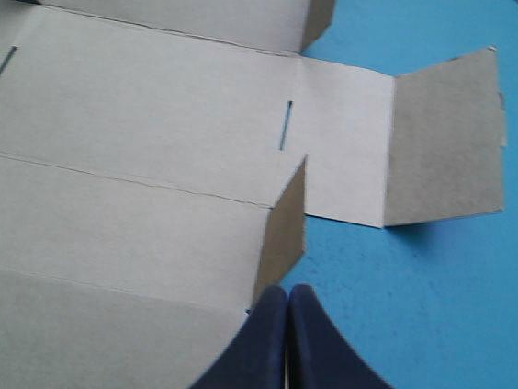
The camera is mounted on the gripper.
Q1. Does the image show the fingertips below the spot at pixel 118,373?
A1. No

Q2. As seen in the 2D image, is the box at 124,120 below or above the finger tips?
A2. Above

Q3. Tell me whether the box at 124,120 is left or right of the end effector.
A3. Left

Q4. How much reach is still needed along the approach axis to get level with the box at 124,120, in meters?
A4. Approximately 0.318 m

